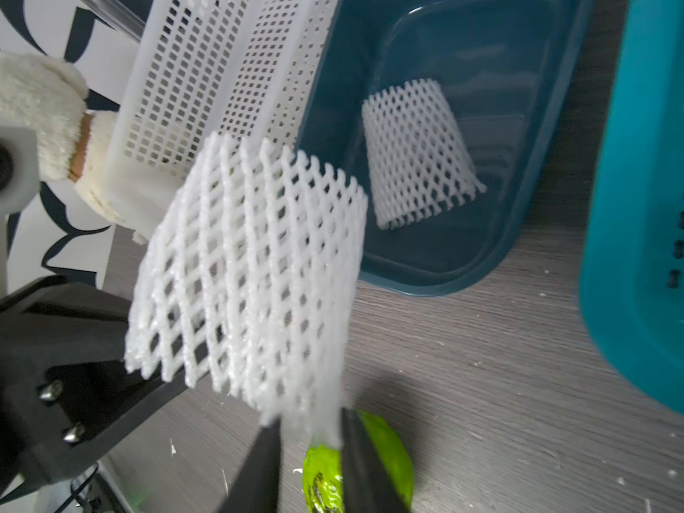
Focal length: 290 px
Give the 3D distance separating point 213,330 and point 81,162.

383 millimetres.

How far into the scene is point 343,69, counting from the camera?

241 millimetres.

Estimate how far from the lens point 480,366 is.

208 millimetres.

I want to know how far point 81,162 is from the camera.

327 millimetres.

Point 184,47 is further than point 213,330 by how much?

245 millimetres.

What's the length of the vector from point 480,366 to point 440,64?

228 millimetres.

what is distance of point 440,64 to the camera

252 millimetres.

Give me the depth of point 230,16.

365 millimetres.

